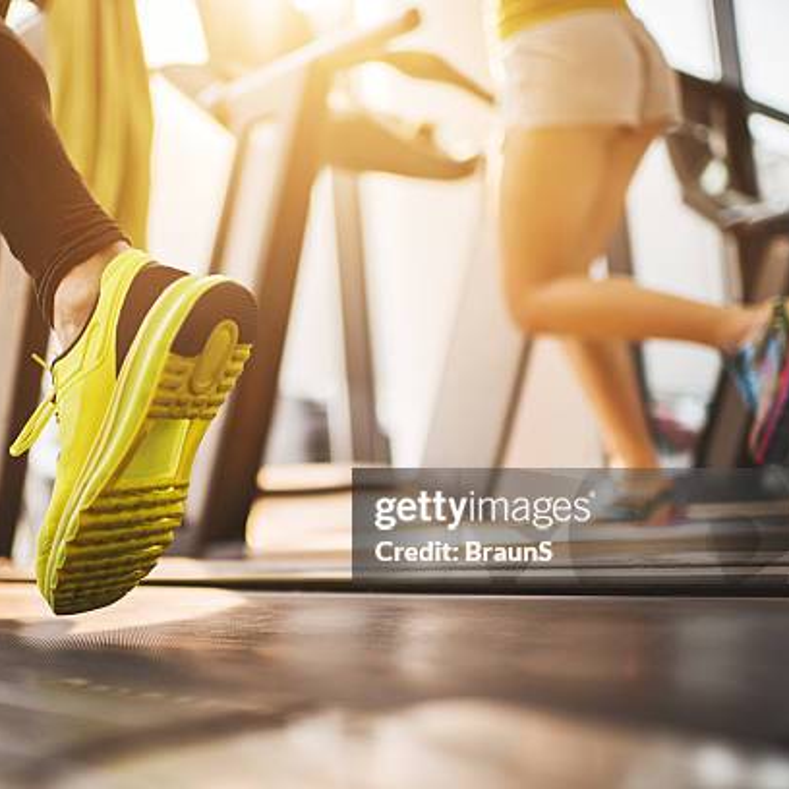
the blue and pink sneaker at pixel [782, 376] range from camera (m):
1.9
the white shorts at pixel [586, 74] range from camera (m):
2.0
